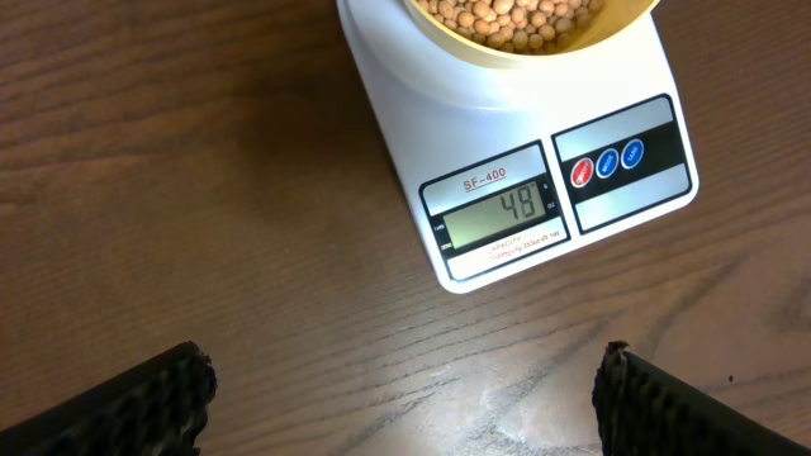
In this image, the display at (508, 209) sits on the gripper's right.
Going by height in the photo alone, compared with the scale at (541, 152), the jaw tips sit lower.
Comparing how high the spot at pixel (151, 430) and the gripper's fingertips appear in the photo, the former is lower.
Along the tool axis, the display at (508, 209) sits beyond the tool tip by 125 millimeters.
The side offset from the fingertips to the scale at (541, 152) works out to 68 millimeters right.
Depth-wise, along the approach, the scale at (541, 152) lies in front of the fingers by 135 millimeters.
